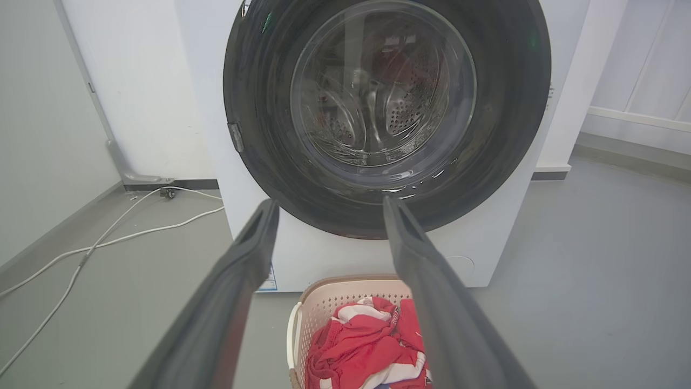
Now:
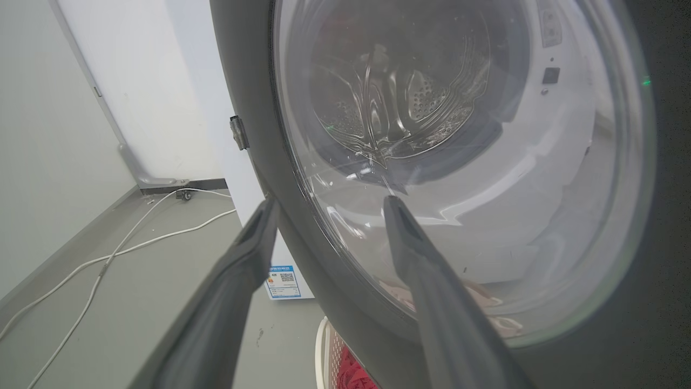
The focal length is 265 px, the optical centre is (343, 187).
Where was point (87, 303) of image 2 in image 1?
[66, 291]
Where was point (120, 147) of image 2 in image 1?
[108, 142]
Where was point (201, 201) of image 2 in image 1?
[184, 199]
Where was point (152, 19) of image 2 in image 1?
[153, 24]
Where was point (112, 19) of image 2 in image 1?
[113, 21]
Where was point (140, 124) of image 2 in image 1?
[131, 122]
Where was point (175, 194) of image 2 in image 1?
[159, 192]
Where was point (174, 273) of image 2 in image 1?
[155, 266]
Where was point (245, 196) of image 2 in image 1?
[232, 192]
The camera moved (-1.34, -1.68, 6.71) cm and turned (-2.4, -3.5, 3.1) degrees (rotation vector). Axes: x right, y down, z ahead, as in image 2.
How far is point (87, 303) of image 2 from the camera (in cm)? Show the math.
In image 1: (66, 291)
Lens distortion: too large to triangulate
Depth by eye ~ 70.9 cm
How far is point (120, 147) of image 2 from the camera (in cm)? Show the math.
In image 1: (108, 142)
Lens distortion: too large to triangulate
Depth by eye ~ 102.4 cm
